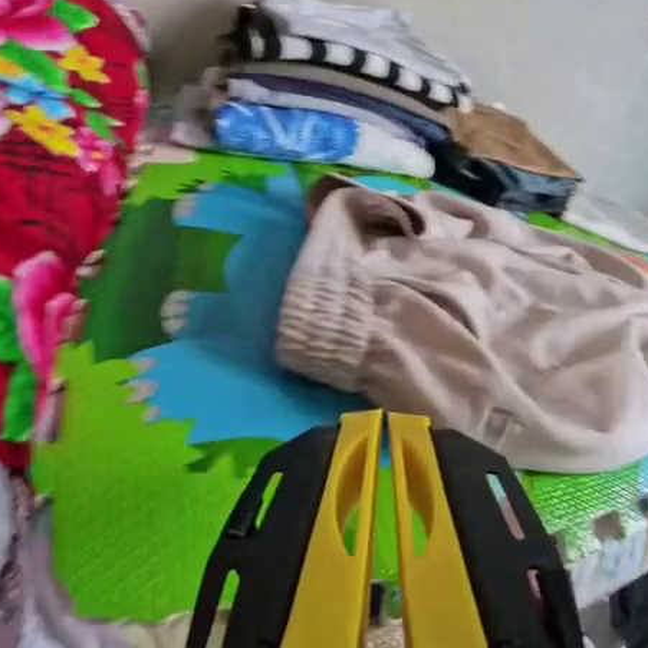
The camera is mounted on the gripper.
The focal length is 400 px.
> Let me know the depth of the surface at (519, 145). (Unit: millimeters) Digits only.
898
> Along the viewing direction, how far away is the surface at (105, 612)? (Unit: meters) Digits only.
0.179
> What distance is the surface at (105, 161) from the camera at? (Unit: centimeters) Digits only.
41.9
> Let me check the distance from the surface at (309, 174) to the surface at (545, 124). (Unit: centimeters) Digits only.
97.9
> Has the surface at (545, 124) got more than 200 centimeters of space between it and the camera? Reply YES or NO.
NO
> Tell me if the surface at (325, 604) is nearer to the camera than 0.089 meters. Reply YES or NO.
YES
